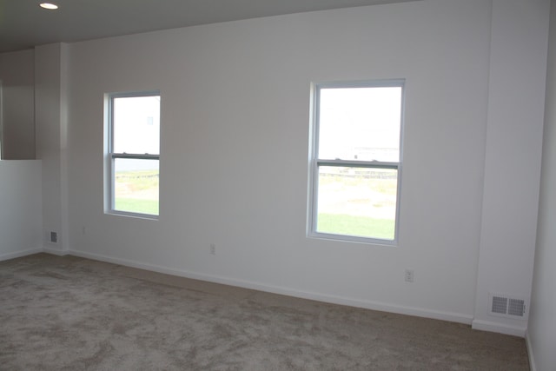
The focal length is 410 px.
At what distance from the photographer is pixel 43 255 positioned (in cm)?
566

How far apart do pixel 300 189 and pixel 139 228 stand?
2.24 metres

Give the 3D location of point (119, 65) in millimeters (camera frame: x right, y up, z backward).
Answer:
(-1991, 1505, -5148)

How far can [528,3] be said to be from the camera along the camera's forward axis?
3154 mm

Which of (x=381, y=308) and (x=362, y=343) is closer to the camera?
(x=362, y=343)

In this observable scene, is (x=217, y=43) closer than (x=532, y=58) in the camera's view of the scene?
No

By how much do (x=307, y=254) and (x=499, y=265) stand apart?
1.72m

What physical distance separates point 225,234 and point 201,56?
6.56 ft

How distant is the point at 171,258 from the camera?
4.91 m

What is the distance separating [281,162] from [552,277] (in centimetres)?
255

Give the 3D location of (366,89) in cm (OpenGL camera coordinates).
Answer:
(85, 92, -396)

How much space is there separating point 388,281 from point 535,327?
49.1 inches

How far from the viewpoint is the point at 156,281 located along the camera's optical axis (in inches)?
180

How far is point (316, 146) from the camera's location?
4.20m

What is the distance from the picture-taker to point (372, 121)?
3957 millimetres

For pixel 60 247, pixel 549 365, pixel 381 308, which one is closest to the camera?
pixel 549 365

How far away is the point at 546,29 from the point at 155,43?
13.0 ft

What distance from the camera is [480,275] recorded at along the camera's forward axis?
3414mm

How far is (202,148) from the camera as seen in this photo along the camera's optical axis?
4.64 meters

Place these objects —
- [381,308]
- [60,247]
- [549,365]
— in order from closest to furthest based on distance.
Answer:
[549,365] → [381,308] → [60,247]

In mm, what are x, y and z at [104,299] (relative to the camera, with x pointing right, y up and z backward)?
(-1679, -1103, -3973)

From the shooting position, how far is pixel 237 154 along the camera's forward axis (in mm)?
4441

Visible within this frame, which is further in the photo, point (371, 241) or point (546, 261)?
point (371, 241)
